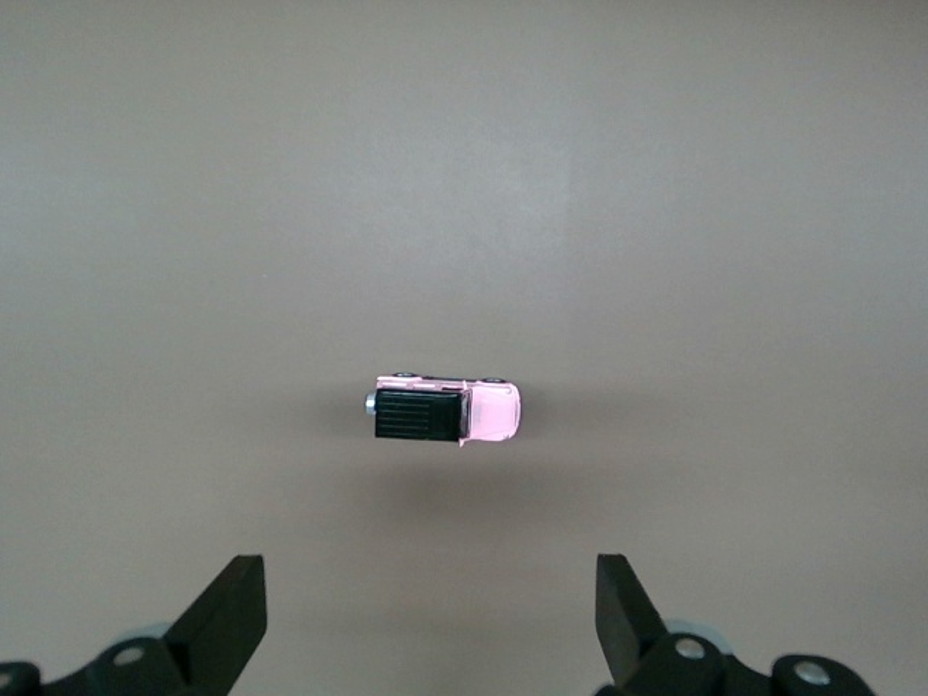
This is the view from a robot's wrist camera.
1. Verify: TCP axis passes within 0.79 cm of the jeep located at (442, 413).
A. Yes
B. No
B
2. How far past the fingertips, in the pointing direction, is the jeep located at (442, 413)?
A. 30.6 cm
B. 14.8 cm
A
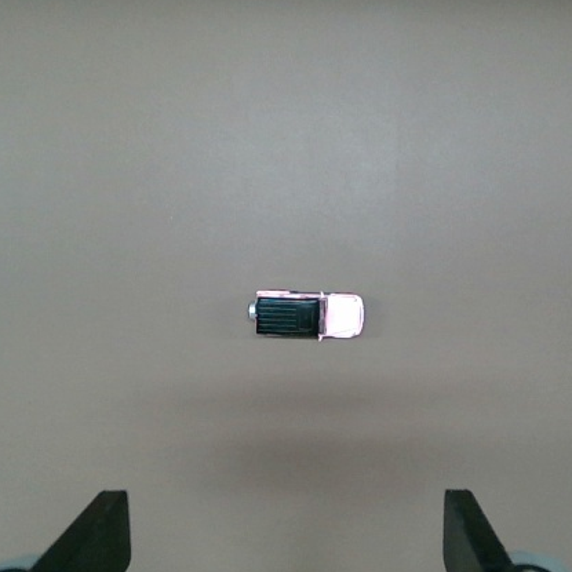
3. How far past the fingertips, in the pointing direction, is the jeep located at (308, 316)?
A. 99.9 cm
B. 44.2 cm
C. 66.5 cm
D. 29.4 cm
B
